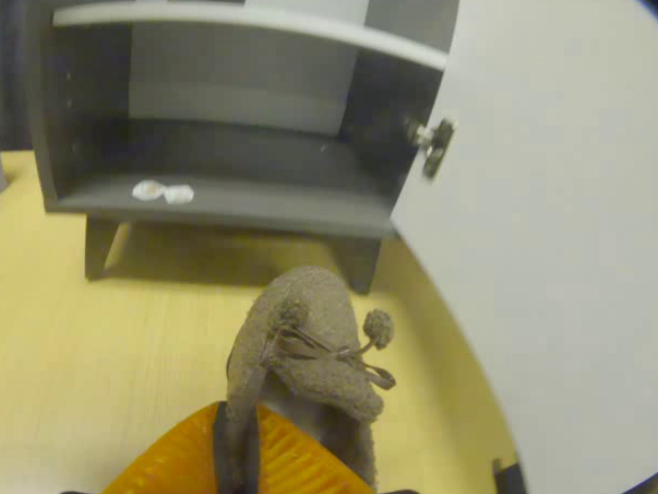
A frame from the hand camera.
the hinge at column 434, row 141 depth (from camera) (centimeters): 28.8
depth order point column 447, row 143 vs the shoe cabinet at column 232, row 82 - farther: shoe cabinet at column 232, row 82
